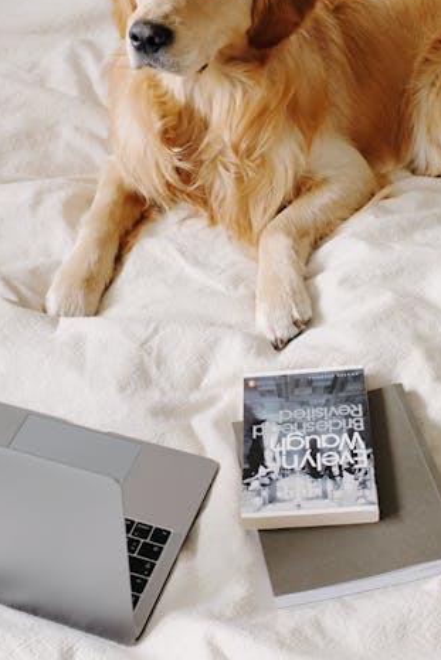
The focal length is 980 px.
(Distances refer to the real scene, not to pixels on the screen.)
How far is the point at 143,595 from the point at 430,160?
3.86 feet

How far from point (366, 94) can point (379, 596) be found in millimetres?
1126

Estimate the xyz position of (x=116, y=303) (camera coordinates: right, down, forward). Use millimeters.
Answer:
(-162, -42, 1540)

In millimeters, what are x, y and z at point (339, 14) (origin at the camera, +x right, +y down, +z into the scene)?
(233, -618, 1872)

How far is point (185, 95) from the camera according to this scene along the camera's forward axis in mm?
1669

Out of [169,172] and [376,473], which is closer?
[376,473]

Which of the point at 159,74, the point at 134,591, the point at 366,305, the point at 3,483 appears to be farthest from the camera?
the point at 159,74

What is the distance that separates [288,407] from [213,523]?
191mm

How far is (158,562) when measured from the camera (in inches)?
43.7

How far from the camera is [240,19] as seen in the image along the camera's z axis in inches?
61.8

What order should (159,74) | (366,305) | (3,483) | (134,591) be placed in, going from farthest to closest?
(159,74) → (366,305) → (134,591) → (3,483)

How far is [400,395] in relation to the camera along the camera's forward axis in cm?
126

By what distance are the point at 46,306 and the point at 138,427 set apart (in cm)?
35

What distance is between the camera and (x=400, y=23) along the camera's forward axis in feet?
6.24

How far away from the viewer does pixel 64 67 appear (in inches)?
80.3

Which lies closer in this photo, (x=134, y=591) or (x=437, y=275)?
(x=134, y=591)

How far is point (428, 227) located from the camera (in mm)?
1594

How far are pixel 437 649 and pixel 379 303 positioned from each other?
53 centimetres

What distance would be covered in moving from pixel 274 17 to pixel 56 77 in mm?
609

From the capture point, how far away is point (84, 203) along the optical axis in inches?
70.3

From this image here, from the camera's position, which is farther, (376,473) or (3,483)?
(376,473)

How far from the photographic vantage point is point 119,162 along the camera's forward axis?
1750 millimetres

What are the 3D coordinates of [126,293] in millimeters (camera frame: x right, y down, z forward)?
(-148, -58, 1550)
